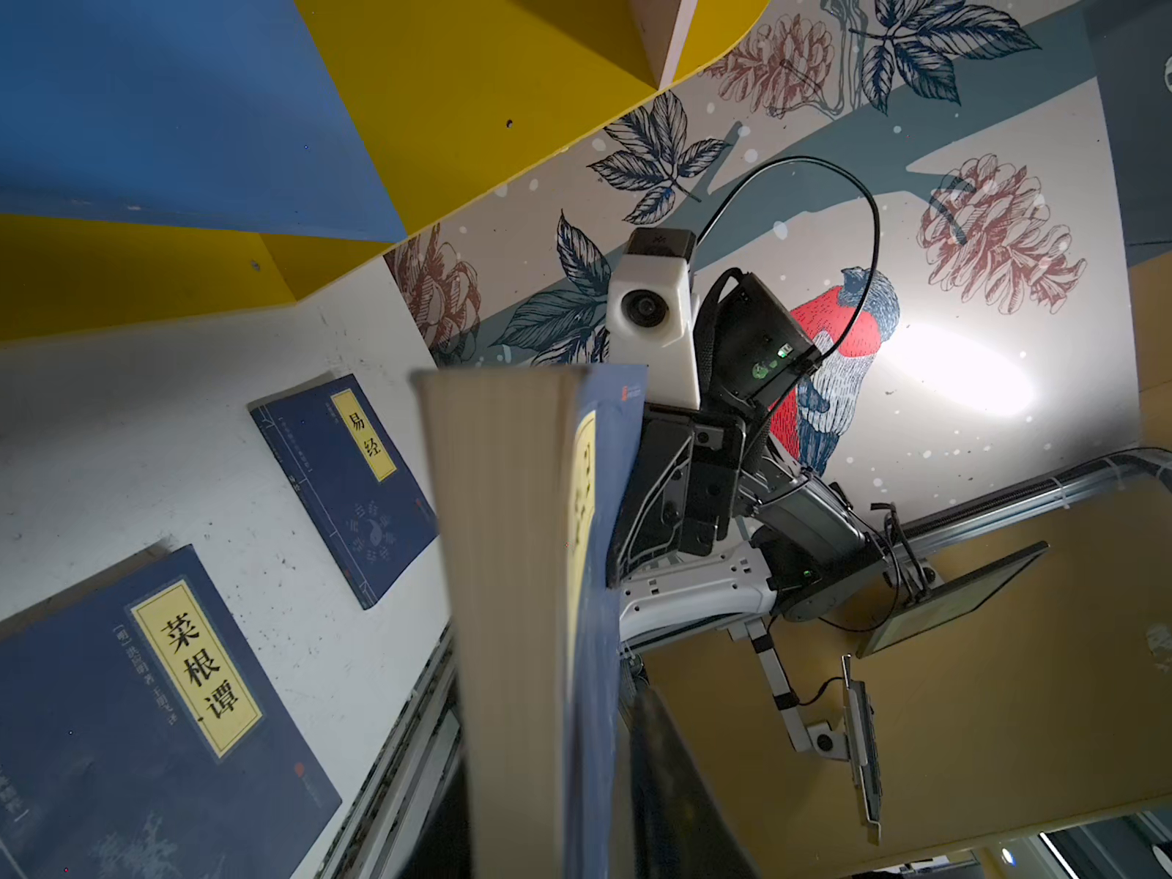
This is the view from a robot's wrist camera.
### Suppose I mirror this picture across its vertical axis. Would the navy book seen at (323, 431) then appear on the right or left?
Right

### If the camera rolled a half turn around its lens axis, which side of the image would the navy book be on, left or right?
Right

